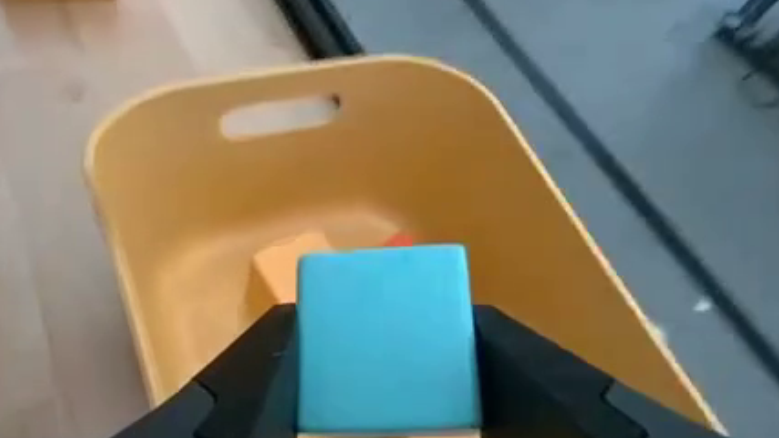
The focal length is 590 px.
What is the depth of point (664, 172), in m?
1.67
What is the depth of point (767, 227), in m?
1.62
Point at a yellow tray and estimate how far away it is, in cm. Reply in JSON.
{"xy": [420, 166], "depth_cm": 24.7}
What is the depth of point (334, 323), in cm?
9.7
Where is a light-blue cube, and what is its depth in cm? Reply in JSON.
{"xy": [384, 298], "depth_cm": 9.8}
